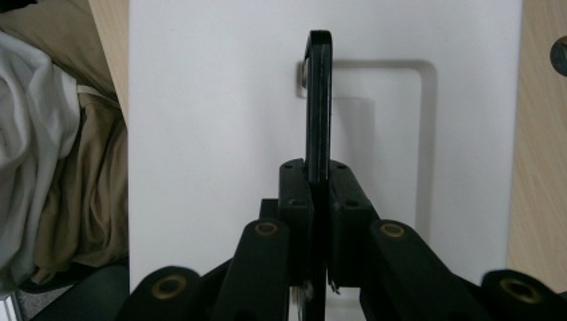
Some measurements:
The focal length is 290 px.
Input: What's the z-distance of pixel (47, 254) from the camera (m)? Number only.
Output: 0.38
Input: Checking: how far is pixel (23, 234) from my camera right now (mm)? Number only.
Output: 376
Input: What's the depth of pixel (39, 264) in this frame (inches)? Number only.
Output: 15
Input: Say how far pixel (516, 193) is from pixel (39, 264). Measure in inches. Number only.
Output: 24
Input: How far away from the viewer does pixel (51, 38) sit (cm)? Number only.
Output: 41
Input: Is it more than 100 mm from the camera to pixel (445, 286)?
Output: No
